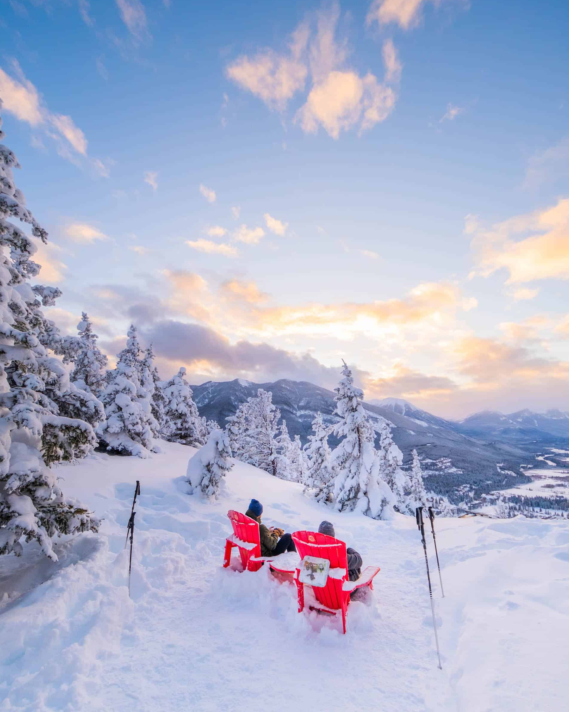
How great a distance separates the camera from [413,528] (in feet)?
42.0

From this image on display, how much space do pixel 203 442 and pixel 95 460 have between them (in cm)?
1957

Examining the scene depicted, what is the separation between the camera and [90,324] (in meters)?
25.0

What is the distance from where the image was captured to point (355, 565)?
6352 millimetres

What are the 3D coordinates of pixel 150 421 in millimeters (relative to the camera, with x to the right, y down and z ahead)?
(-8354, 4127, 21213)

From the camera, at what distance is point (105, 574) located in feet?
21.0

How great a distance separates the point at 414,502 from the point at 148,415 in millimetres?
25574

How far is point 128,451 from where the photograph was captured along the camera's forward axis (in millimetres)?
19346

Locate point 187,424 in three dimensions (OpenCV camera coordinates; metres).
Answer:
(-8.84, 6.29, 31.03)

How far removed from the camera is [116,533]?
8463 mm

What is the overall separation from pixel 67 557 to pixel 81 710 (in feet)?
13.7

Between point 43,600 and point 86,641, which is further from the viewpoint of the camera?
point 43,600

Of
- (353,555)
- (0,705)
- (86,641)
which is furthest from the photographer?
(353,555)

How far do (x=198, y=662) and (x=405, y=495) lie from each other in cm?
3718

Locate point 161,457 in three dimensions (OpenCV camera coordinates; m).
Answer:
(-7.15, 5.91, 19.75)

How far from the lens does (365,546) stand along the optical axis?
10.6m

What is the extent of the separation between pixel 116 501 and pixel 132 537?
4.59m

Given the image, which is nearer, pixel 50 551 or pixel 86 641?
pixel 86 641

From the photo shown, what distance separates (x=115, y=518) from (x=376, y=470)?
43.9 feet

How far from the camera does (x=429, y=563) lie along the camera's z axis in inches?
334

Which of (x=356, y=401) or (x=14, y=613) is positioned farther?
(x=356, y=401)

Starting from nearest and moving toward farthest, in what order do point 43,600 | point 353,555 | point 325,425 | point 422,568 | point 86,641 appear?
point 86,641 → point 43,600 → point 353,555 → point 422,568 → point 325,425

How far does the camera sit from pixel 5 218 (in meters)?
6.30
